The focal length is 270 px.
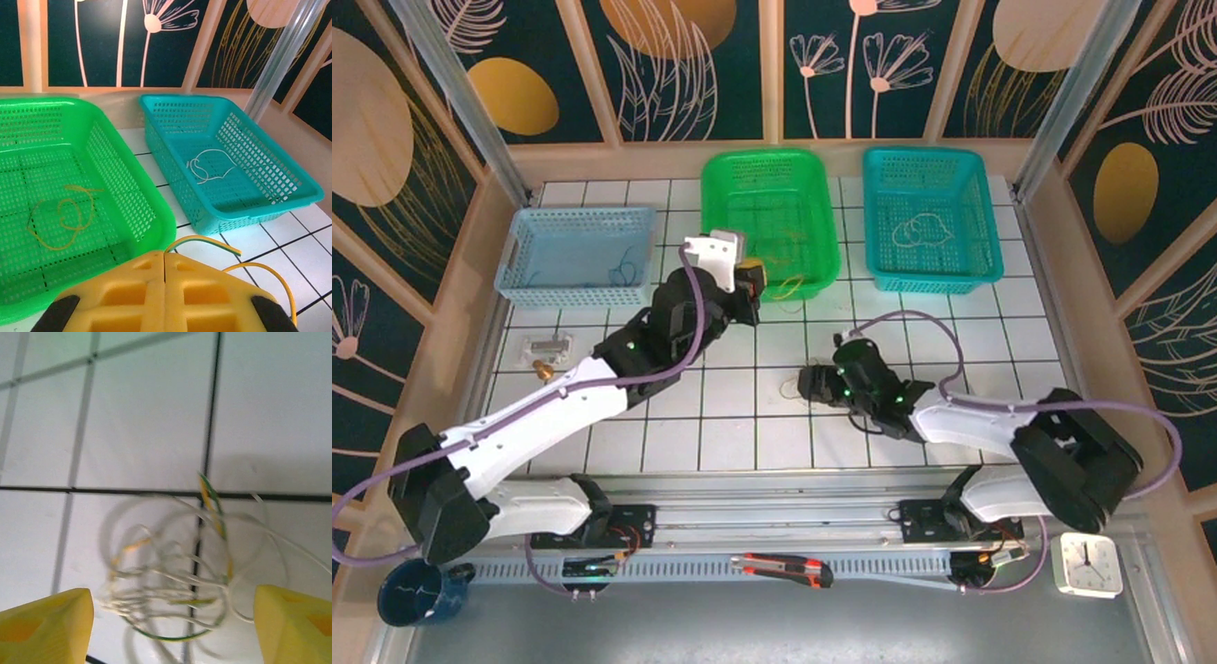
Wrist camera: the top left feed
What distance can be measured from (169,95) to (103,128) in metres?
0.205

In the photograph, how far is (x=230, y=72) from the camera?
28.02 inches

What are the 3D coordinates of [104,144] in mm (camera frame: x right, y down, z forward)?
(-111, -38, 492)

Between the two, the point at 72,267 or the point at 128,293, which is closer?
the point at 128,293

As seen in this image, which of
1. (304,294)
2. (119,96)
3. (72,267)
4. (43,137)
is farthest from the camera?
(119,96)

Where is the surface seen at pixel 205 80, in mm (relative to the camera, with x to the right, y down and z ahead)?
(100, -215, 691)

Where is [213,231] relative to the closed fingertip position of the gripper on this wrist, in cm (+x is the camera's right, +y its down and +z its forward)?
(8.1, 7.6, 37.0)

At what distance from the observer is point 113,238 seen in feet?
1.408

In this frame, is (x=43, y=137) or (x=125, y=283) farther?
(x=43, y=137)

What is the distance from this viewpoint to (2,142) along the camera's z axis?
1.618ft

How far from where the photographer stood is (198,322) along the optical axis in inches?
2.30

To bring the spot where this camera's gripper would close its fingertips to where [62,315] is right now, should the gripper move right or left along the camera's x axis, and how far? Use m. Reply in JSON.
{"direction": "left", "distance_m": 0.020}

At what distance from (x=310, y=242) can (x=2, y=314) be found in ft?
1.747

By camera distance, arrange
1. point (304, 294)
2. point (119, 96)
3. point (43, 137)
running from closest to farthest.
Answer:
point (304, 294) < point (43, 137) < point (119, 96)

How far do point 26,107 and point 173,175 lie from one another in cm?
29.5

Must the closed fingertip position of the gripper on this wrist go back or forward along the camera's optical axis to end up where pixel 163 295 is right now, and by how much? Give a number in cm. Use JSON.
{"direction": "back", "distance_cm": 2.9}

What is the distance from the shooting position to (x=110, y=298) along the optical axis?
0.071 m

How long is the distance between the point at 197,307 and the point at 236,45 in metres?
0.699

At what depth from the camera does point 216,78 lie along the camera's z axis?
0.702 m

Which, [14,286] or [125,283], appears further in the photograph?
[14,286]

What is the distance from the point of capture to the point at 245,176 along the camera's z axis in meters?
0.639

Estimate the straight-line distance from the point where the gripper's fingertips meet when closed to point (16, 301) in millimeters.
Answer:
325

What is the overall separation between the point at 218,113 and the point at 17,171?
48.2 centimetres

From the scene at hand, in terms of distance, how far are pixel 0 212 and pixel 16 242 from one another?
0.204 ft

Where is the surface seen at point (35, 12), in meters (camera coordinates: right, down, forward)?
(-0.207, -0.243, 0.426)

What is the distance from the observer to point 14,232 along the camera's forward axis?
0.392 m

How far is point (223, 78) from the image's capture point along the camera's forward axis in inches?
28.08
